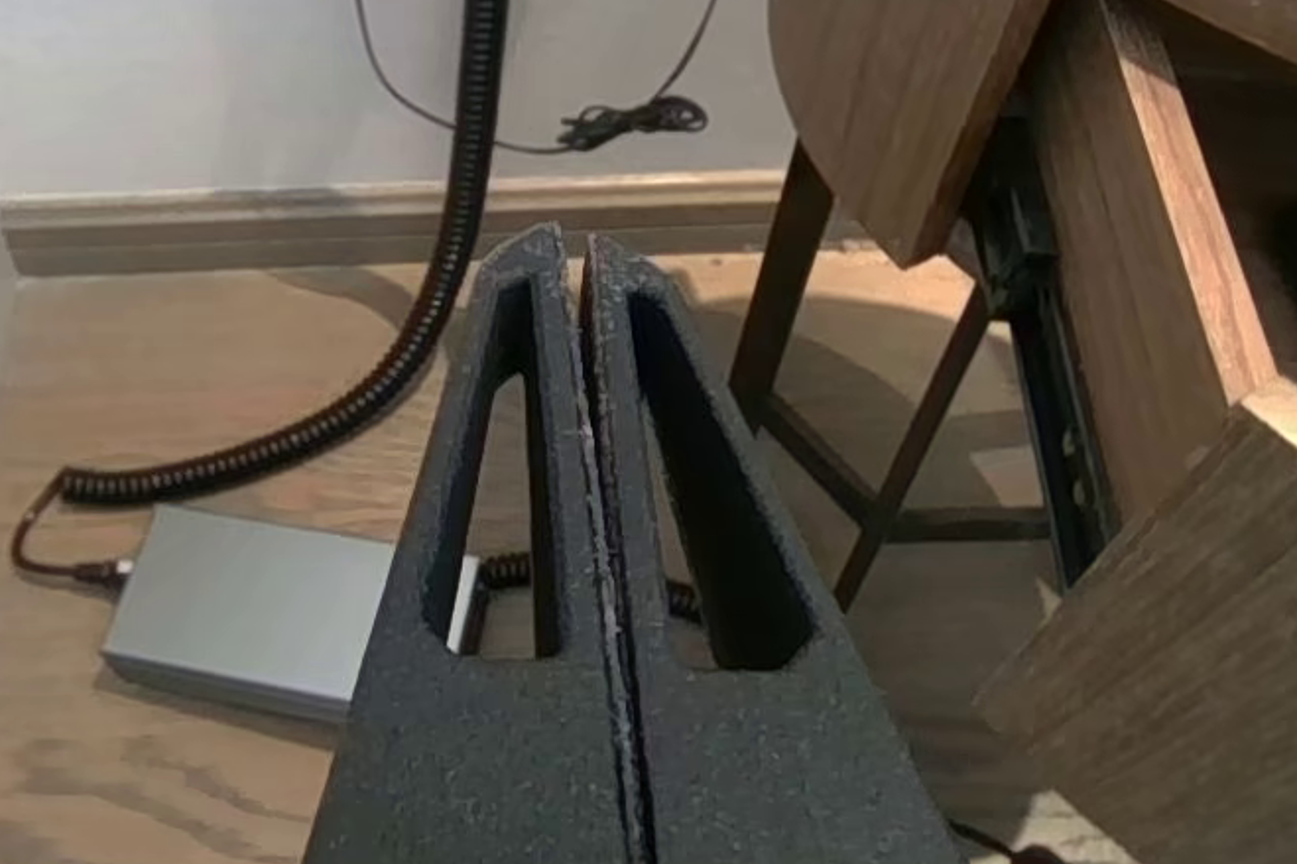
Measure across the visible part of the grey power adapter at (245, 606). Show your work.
Actual span: about 10.2 cm
Opposite edges: (226, 701), (263, 522)
Apparent span = sqrt((263 - 226)^2 + (701 - 522)^2) = 183 px
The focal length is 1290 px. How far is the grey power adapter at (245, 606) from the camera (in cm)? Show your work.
Depth = focal length * actual span / apparent span = 1290 * 10.2 / 183 = 71.9 cm
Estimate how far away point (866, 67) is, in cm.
39.2
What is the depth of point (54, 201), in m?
0.892
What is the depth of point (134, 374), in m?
0.891
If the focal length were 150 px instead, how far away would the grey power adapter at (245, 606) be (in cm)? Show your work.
Depth = focal length * actual span / apparent span = 150 * 10.2 / 183 = 8.4 cm
